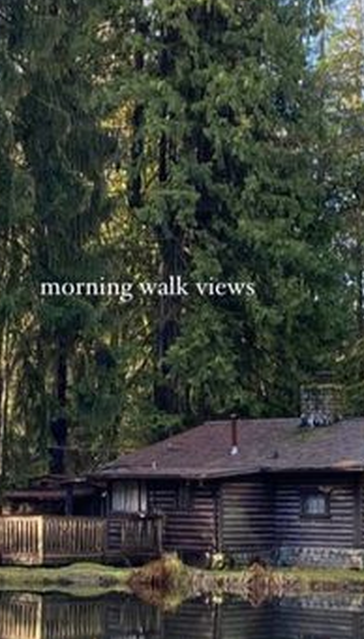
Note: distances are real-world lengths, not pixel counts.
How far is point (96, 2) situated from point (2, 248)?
6.83 metres

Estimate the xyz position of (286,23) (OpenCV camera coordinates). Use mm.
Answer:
(3011, -8589, 35651)

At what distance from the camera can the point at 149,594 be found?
23.7 meters

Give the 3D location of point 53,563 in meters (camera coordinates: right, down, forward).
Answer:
(-2.91, 5.53, 27.22)

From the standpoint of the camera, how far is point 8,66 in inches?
1137

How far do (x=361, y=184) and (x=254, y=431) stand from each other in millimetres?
9070

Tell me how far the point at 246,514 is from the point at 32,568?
5.53 meters

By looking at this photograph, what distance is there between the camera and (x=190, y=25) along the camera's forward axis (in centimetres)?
3465

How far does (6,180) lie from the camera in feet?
97.1

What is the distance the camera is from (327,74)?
3725 centimetres

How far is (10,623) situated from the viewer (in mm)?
18588

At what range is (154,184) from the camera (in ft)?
114

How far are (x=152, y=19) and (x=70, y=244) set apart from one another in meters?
7.59

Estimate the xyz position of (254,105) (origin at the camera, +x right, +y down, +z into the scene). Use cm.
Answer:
(200, -595, 3411)

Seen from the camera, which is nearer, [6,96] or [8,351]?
[6,96]

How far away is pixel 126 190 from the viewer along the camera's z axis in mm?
35699

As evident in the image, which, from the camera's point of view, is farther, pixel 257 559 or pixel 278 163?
pixel 278 163

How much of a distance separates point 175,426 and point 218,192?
674cm

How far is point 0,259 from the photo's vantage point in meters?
31.2

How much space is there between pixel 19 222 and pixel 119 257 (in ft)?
15.7

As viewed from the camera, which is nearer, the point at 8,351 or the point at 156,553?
the point at 156,553
